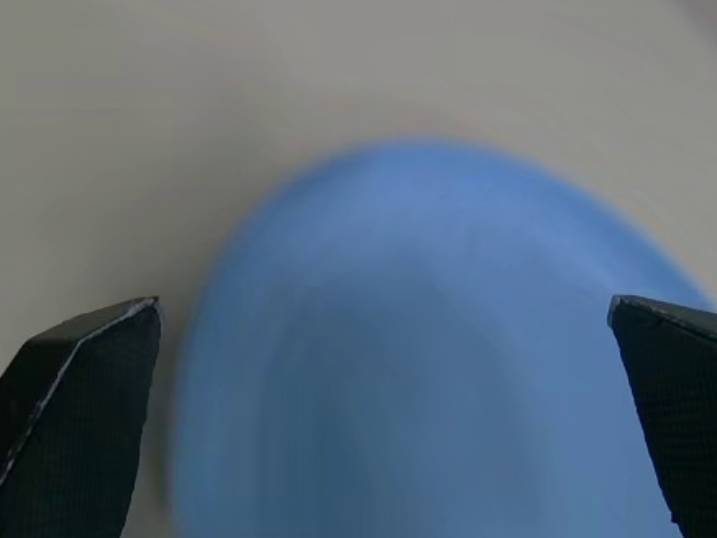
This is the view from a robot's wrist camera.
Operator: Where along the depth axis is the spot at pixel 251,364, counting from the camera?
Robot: I'd estimate 15.7 centimetres.
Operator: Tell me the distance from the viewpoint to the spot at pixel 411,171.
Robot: Roughly 21.6 centimetres.
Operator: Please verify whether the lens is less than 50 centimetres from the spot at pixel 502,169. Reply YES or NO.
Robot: YES.
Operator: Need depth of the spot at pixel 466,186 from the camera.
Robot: It's about 22.3 centimetres away.
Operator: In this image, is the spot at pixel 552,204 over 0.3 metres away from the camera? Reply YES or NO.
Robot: NO.
